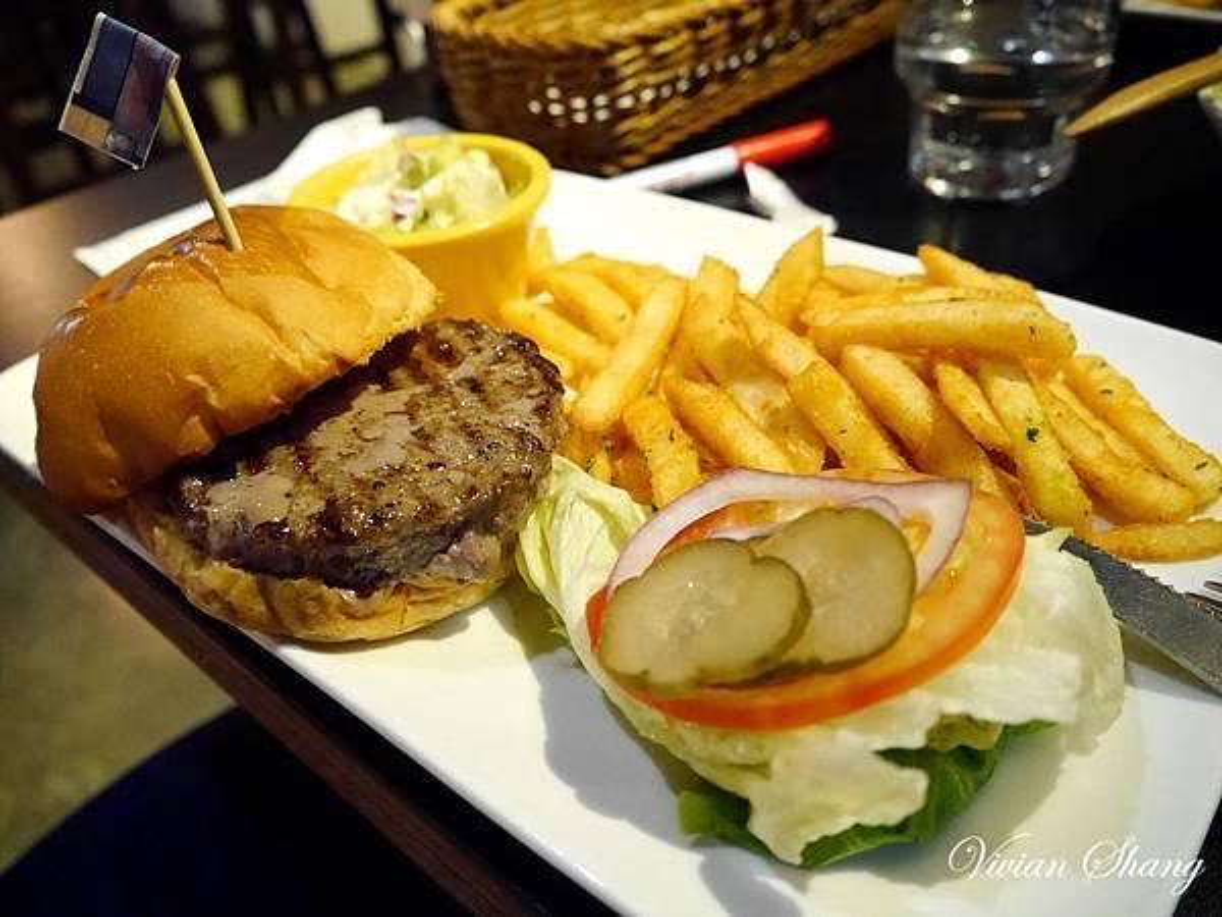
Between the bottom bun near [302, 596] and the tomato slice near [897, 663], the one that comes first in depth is the tomato slice.
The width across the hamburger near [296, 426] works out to twelve centimetres.
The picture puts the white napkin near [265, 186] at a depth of fifty-three centimetres.
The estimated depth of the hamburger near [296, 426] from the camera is thirty-six centimetres.
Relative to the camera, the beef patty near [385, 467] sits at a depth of thirty-four centimetres.
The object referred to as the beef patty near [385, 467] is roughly nine centimetres long.
